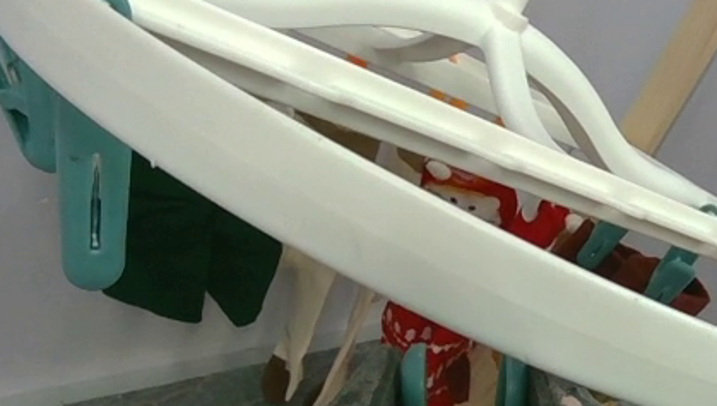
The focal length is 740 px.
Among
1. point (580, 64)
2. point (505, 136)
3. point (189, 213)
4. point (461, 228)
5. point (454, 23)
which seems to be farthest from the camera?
point (580, 64)

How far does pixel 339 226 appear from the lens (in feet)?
0.365

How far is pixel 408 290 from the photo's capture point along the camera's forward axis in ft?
0.363

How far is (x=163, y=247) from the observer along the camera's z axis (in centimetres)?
54.9

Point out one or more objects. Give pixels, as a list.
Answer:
- hanger (303, 182)

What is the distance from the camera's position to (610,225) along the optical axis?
23.7 cm

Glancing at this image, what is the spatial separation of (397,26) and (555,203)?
95 mm

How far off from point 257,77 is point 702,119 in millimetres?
677

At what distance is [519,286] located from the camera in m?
0.107

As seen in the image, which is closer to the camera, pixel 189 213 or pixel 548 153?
pixel 548 153

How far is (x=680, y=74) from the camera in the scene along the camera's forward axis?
407 millimetres

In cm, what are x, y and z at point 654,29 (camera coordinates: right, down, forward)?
(29.3, -17.2, 71.2)

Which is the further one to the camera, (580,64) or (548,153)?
(580,64)

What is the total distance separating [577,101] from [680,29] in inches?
5.12

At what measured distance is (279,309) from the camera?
2.377 ft

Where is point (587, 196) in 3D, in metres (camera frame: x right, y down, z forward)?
(0.071, -0.002, 0.223)

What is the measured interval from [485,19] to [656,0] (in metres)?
0.478

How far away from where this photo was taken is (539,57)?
298 millimetres
